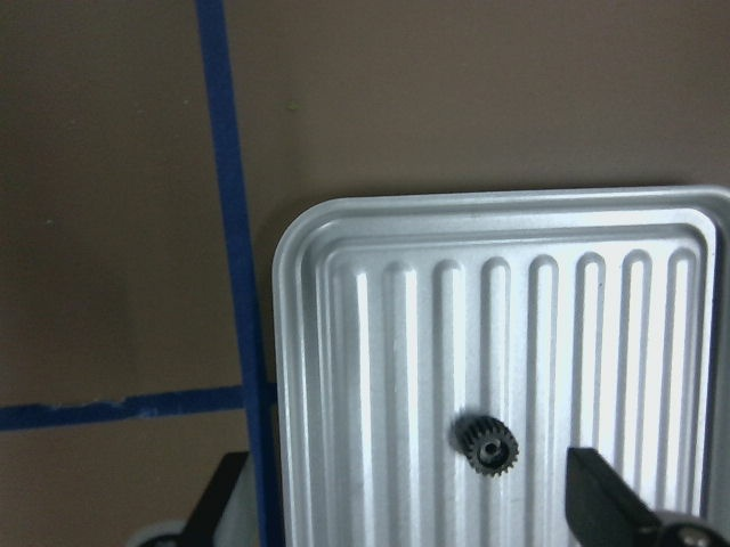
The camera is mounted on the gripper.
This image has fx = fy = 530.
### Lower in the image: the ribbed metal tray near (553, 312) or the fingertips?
The fingertips are lower in the image.

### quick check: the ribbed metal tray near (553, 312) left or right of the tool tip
For the ribbed metal tray, it's right.

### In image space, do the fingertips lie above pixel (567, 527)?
Yes.

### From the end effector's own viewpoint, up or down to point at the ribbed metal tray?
It has to go up to point at the ribbed metal tray.

